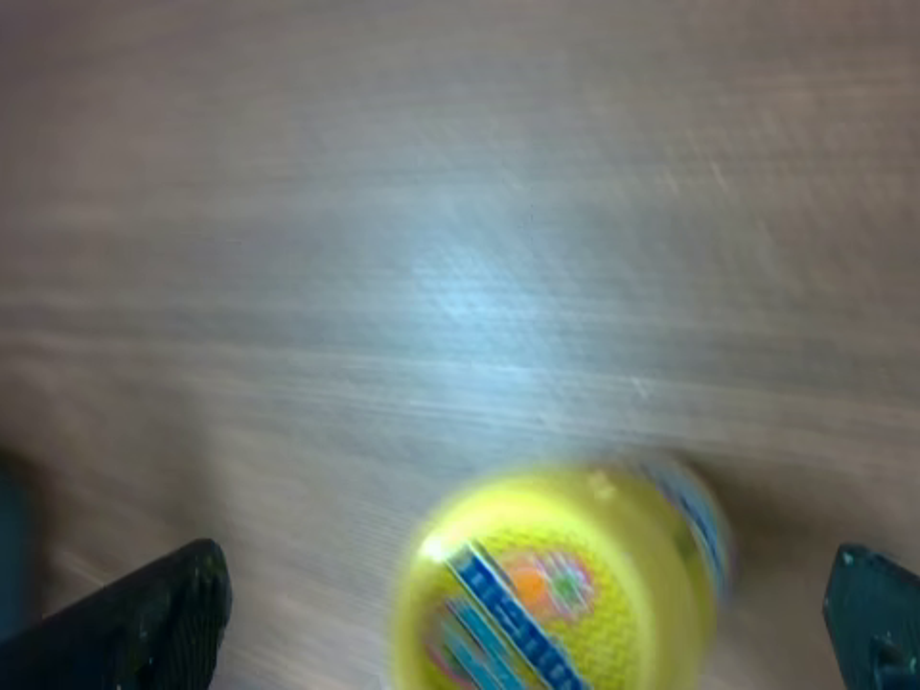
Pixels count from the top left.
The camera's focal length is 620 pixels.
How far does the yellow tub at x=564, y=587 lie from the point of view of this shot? 4.1 inches.
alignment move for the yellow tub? Right 0.3 inches; down 0.4 inches.
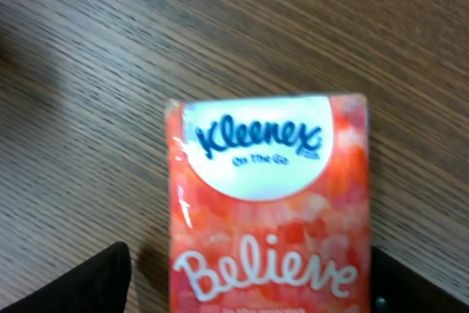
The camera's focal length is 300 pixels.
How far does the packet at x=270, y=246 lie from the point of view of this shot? 2.9 inches.
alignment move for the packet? Right 0.3 inches; up 0.7 inches.
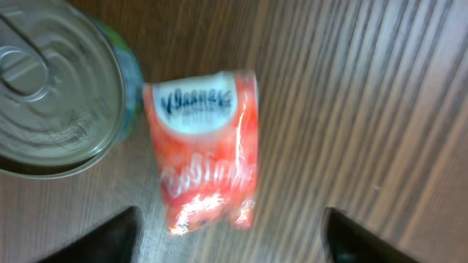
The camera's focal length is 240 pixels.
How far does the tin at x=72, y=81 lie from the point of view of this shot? 3.9 inches.
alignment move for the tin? Left 2.6 inches; up 1.9 inches.
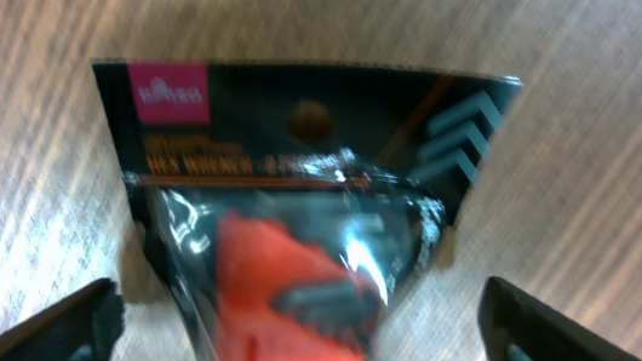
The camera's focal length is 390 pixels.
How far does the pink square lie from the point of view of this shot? 2.9 inches.
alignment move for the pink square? Left 0.9 inches; up 2.1 inches.
